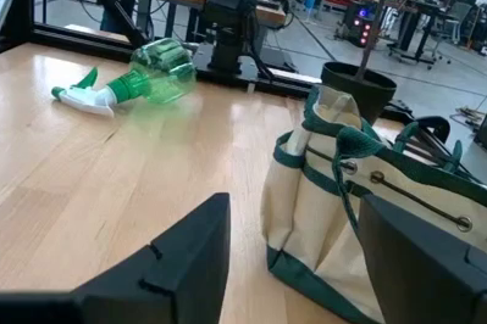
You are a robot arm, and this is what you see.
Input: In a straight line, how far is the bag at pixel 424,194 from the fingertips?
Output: I'd put it at 6.7 inches.
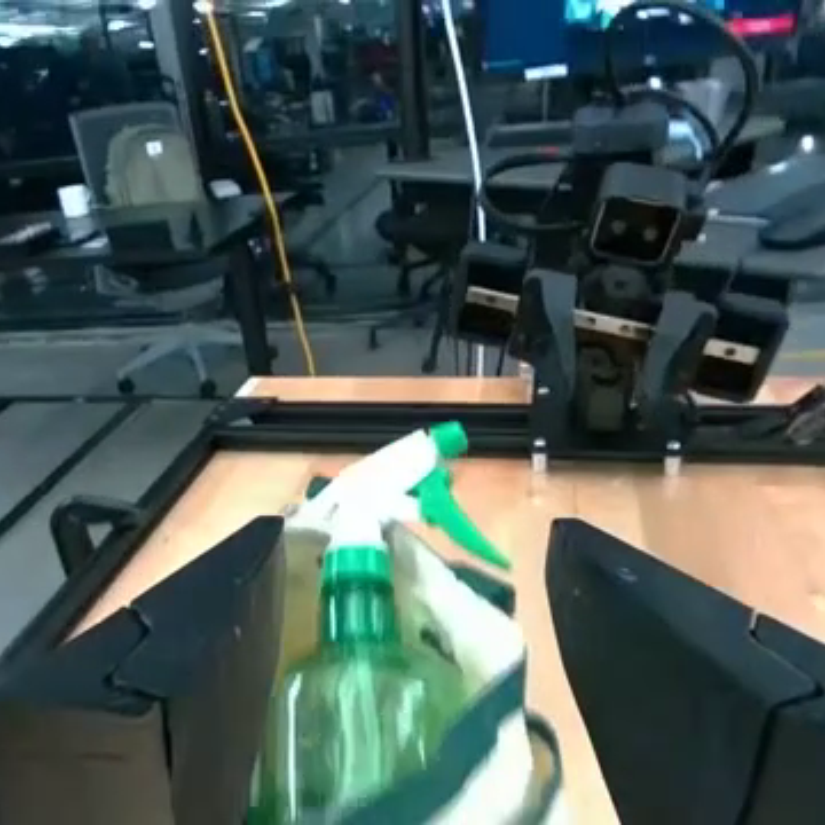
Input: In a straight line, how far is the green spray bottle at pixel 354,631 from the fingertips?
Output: I'd put it at 7.1 inches.
